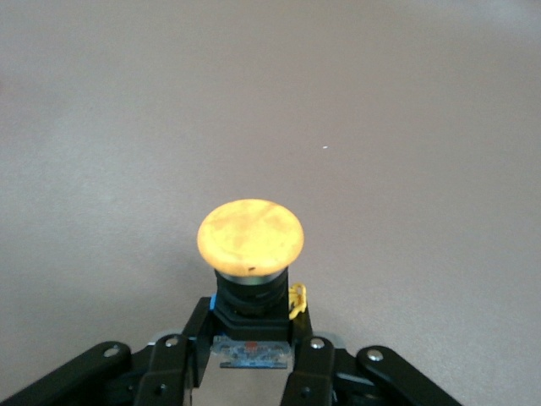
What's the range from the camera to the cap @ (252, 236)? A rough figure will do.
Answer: 12 centimeters.
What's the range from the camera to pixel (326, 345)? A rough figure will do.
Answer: 12 centimeters.
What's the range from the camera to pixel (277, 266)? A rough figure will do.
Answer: 11 centimeters.
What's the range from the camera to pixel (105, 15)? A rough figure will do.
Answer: 31 centimeters.
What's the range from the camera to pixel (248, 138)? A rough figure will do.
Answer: 26 centimeters.
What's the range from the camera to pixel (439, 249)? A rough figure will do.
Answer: 23 centimeters.
